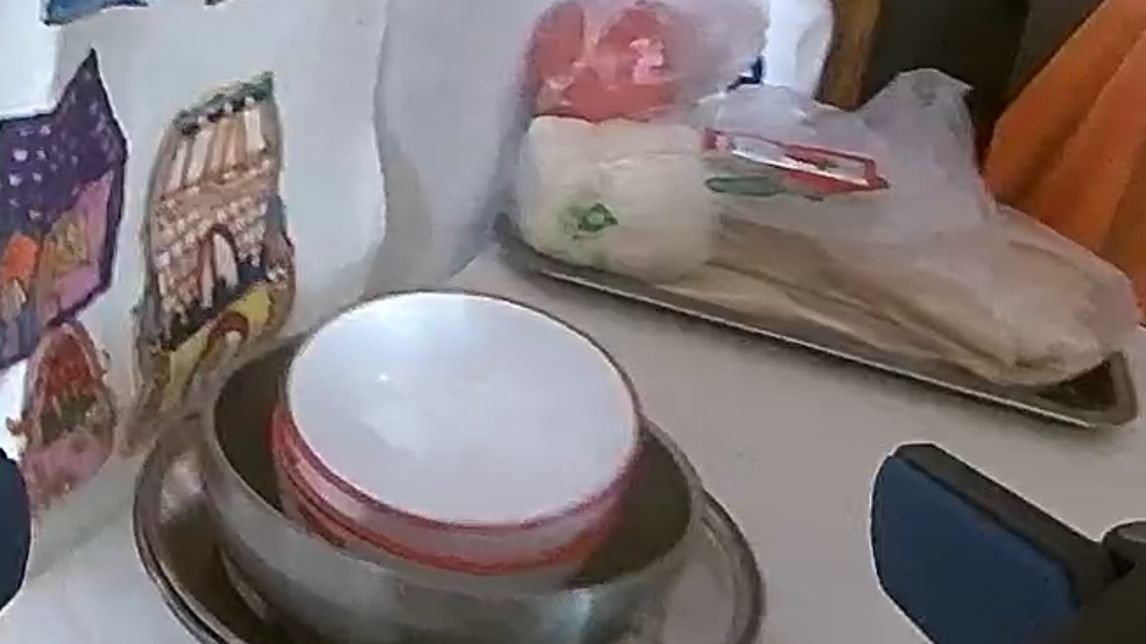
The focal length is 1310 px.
<question>Compared with the white bowl located at (450, 417), which side is the metal tray located at (1092, 401) on in the image, left or right?
A: right
B: left</question>
<answer>A: right</answer>
<question>Which way does the white bowl located at (450, 417) have to go in the picture to reach the steel bowl located at (352, 606)? Up or down?
A: down
B: up</question>
<answer>A: down</answer>
<question>In the photo, does the steel bowl located at (352, 606) lie right or left of the metal tray located at (1092, 401)?
A: left
B: right</question>
<answer>A: left</answer>
<question>Seen from the camera, does the metal tray located at (1092, 401) have to move closer or farther to get over to the white bowl located at (450, 417)?
A: farther
B: closer</question>
<answer>B: closer</answer>
<question>Does the white bowl located at (450, 417) come in narrower than 180 mm?
A: Yes
B: No</question>
<answer>A: Yes</answer>
<question>Would you say the metal tray located at (1092, 401) is closer to the viewer than the steel bowl located at (352, 606), or farther from the viewer?
A: closer
B: farther</question>
<answer>B: farther</answer>
